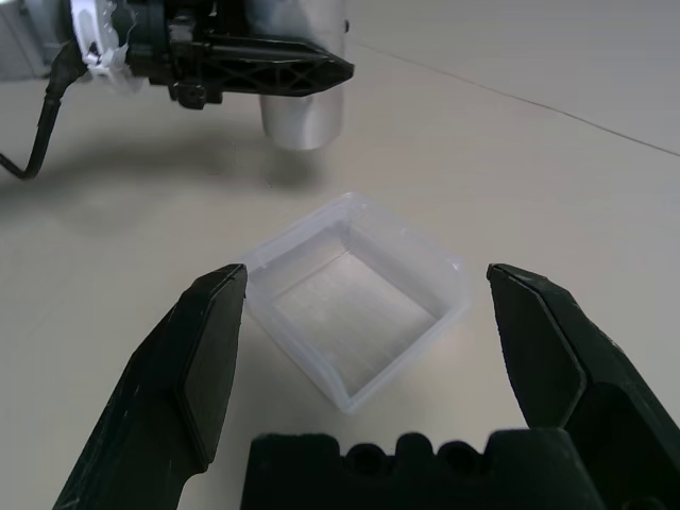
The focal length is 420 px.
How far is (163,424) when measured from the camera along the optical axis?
75 millimetres

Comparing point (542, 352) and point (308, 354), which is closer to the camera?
point (542, 352)

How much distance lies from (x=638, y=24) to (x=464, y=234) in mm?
591

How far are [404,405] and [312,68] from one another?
190 millimetres

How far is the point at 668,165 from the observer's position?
1.205ft

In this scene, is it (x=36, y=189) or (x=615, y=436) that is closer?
(x=615, y=436)

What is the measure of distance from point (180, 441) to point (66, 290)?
0.27 metres

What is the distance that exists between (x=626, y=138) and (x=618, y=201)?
112 mm

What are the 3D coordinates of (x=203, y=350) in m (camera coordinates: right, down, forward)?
(-0.027, 0.020, 0.087)

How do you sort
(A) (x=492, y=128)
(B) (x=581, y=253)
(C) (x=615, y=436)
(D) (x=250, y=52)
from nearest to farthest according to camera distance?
(C) (x=615, y=436) → (D) (x=250, y=52) → (B) (x=581, y=253) → (A) (x=492, y=128)

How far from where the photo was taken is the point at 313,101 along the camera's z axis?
262 mm

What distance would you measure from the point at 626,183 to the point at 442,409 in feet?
0.89

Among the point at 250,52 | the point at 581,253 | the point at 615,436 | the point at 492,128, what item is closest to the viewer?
the point at 615,436

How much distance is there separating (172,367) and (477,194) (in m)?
0.32

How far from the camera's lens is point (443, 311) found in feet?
0.88

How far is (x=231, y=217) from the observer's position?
347mm

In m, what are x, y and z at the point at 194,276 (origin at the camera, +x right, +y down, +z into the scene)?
(-0.100, 0.016, 0.300)

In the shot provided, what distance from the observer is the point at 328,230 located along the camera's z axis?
11.98 inches

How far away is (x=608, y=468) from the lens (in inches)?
3.06

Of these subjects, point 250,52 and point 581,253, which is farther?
point 581,253

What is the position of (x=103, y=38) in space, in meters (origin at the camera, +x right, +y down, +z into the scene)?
(-0.117, -0.110, 0.210)

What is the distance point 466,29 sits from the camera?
667 millimetres

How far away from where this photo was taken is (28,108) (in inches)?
20.84
